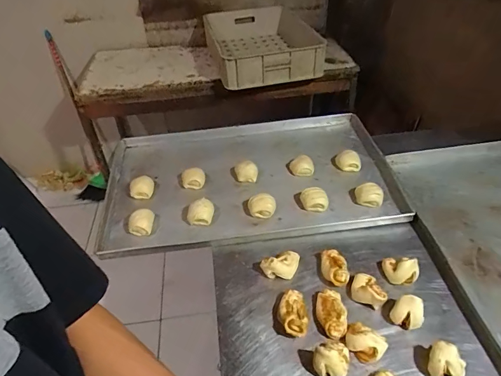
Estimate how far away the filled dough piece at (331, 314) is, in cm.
67.2
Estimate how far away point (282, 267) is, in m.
0.742
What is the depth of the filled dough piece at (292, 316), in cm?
67.9
